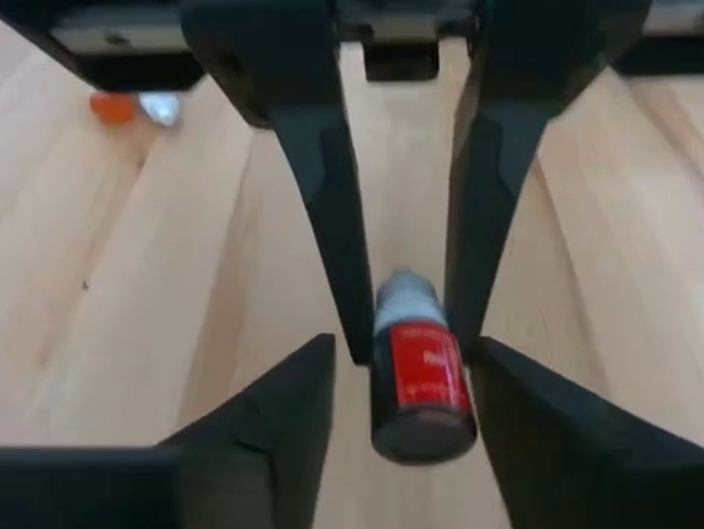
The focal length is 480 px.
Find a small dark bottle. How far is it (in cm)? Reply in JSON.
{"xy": [422, 413], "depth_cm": 8.1}
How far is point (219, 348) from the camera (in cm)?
16.2
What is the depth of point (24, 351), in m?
0.159
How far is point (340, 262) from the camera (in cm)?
10.3
